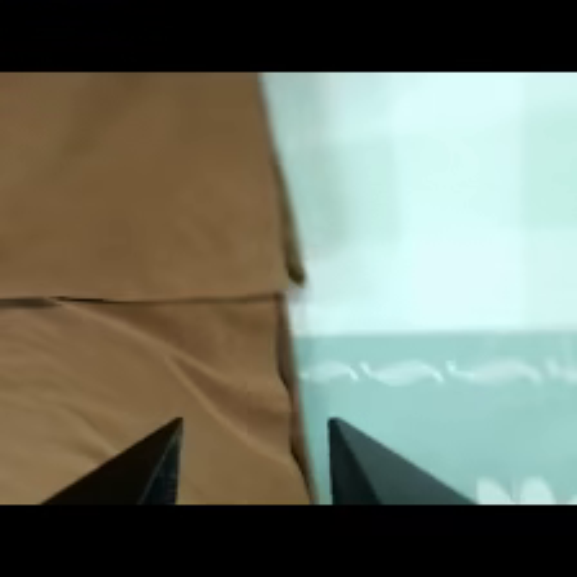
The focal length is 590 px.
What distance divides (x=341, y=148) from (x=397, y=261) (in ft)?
0.161

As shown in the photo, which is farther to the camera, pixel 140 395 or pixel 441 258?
pixel 140 395

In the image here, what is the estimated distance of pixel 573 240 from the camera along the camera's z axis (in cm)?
20.1

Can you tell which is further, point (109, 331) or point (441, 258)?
point (109, 331)

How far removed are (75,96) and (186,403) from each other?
0.524ft

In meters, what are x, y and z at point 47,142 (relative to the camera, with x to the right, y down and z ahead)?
(-0.090, -0.079, 0.264)

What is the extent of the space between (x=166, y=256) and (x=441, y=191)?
12.5 cm

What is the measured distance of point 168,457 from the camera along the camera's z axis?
171 millimetres

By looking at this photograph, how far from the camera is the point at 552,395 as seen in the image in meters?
0.234

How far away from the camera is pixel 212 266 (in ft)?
0.868

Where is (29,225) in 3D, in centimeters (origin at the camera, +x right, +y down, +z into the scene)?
(-11.0, -4.8, 29.5)

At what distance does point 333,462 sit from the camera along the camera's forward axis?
0.188 m

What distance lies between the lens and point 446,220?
214mm

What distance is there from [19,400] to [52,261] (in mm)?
108

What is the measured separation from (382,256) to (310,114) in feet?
0.199

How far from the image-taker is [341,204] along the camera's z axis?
0.745 ft

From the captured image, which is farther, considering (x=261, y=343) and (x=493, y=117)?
(x=261, y=343)

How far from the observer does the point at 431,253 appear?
22.3 centimetres

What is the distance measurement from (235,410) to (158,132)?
14.3cm

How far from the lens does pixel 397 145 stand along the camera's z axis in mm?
206

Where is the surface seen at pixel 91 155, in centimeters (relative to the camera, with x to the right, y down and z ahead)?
(-7.0, -7.3, 26.0)
